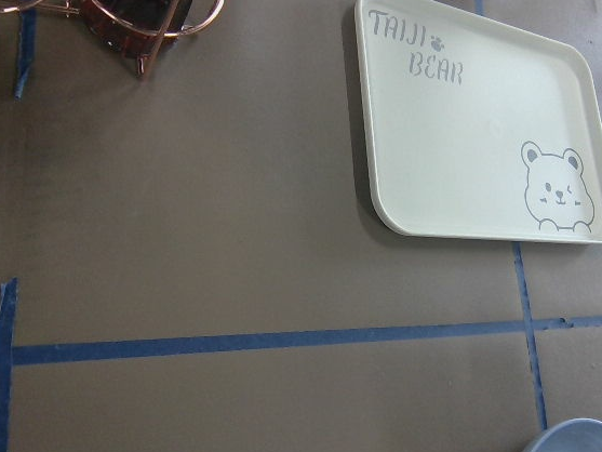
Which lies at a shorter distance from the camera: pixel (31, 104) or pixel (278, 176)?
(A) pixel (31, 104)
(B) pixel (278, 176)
A
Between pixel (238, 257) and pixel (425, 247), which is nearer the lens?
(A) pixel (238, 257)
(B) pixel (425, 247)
A
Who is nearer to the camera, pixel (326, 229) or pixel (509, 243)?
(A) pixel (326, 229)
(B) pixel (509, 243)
A
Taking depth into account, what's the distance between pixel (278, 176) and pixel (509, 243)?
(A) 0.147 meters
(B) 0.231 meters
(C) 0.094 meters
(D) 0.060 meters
B
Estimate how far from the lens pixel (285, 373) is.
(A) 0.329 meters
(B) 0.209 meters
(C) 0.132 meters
A
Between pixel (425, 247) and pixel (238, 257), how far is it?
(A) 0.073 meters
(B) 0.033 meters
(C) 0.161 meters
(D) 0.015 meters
C
